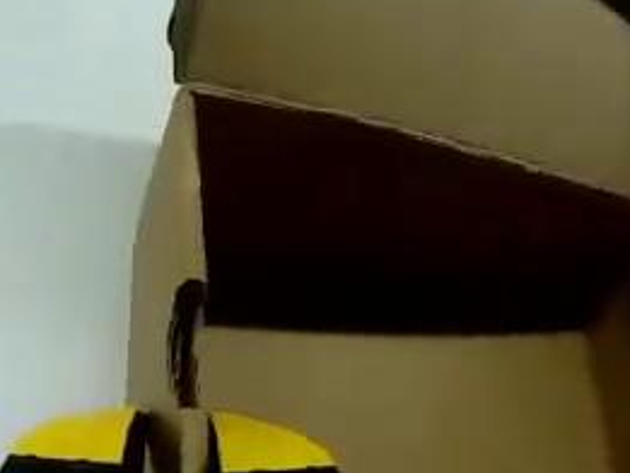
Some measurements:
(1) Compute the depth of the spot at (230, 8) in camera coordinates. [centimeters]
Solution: Somewhere near 13.9 centimeters.
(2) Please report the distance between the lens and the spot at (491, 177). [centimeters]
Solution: About 18.9 centimeters from the camera.
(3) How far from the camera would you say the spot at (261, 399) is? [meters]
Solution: Maybe 0.178 meters.
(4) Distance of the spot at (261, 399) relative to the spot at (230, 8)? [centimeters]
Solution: It comes to 13.2 centimeters.
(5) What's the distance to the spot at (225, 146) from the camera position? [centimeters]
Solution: The spot at (225, 146) sits about 14.8 centimeters away.
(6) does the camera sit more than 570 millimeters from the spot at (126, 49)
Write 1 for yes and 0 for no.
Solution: 0
